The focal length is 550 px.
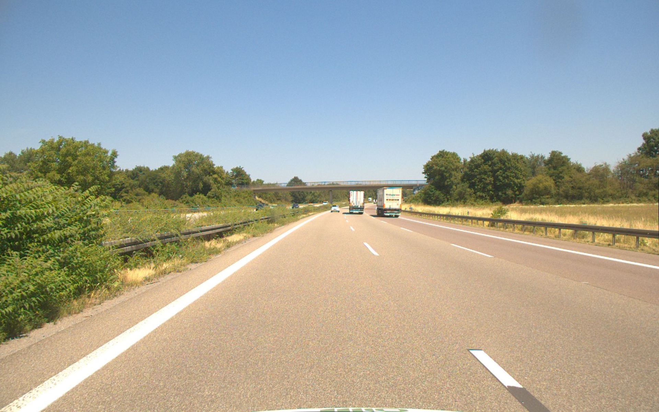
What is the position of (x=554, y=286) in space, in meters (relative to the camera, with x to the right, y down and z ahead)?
(4.49, 1.63, 11.35)

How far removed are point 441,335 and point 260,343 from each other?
2.21m

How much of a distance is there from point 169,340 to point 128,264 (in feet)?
17.6

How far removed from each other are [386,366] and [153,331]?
3.08 m

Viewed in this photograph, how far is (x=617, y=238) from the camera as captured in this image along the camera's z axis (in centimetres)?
2823

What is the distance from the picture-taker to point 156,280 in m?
11.7

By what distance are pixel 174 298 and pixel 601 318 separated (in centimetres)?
668

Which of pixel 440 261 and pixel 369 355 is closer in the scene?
pixel 369 355

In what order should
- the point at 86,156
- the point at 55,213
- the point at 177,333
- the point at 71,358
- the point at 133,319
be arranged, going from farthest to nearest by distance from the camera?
1. the point at 86,156
2. the point at 55,213
3. the point at 133,319
4. the point at 177,333
5. the point at 71,358

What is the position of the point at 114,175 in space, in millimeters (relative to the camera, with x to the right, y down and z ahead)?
(-25681, -3031, 64582)

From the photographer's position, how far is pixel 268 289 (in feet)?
33.8

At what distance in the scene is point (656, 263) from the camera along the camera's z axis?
1682 centimetres

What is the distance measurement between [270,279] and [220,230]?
12653 mm

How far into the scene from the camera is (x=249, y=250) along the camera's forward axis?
1890cm

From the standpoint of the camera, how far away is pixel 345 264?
583 inches

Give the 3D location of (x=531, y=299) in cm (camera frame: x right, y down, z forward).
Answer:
(338, 159, 954)

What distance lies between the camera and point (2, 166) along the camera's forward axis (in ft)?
24.8

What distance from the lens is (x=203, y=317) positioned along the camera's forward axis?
25.1ft

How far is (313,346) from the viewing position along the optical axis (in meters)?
6.03

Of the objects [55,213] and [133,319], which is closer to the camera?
[133,319]

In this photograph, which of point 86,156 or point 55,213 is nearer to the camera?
point 55,213

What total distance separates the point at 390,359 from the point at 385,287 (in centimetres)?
509

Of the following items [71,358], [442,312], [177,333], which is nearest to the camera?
[71,358]
